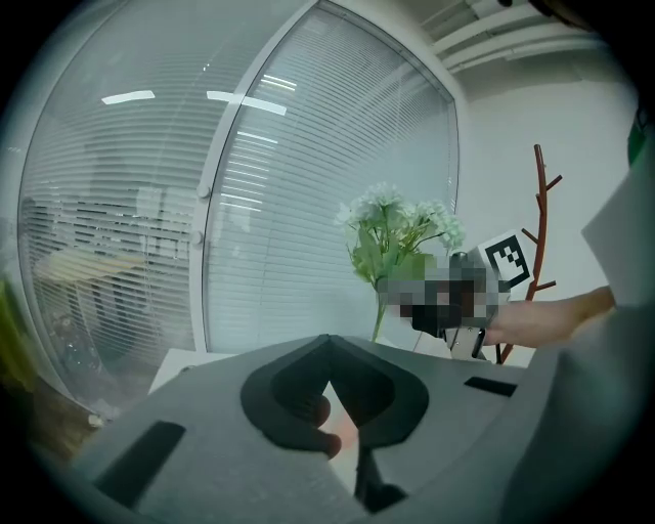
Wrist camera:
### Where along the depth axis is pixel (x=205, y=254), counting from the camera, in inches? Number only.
12.5

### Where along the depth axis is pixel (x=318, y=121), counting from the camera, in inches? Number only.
14.2

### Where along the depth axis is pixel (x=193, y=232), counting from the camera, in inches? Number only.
11.3

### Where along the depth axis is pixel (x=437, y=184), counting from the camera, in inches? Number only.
24.8

